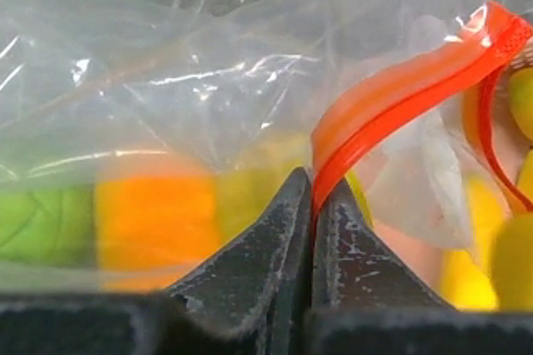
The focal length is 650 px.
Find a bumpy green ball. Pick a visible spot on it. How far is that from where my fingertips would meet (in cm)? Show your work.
Where the fingertips would meet: at (353, 191), depth ≈ 14.9 cm
Bumpy green ball: at (44, 225), depth ≈ 27.6 cm
Forward = object depth - fingertip depth = 27.6 - 14.9 = 12.7 cm
Right of the fingertips ≈ -13.0 cm
Down from the fingertips ≈ 3.1 cm
Straight-line distance = sqrt(forward^2 + right^2 + down^2) = sqrt(12.7^2 + (-13.0)^2 + 3.1^2) = 18.4 cm
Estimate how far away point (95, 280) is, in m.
0.276
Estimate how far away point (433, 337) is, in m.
0.035
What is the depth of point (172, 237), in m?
0.277
